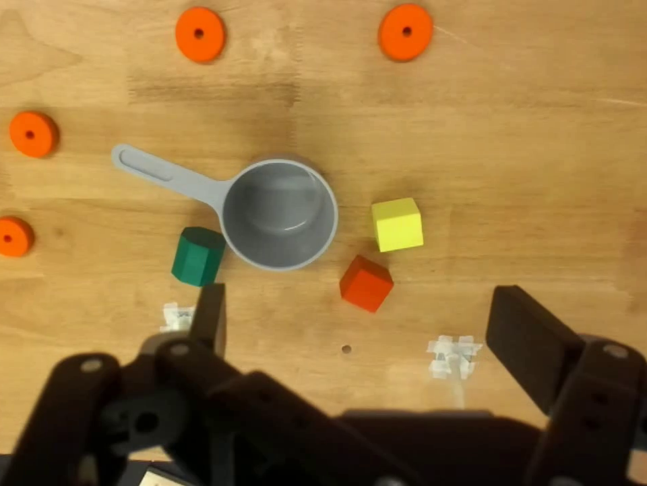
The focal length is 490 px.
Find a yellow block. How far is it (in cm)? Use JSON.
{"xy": [398, 226], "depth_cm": 38.6}
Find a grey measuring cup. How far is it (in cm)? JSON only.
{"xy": [280, 202], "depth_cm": 41.3}
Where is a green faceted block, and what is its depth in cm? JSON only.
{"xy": [198, 258], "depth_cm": 39.8}
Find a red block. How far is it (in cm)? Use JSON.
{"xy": [367, 287], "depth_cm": 40.6}
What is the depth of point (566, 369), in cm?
12.3
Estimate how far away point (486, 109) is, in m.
0.38
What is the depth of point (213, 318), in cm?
13.3
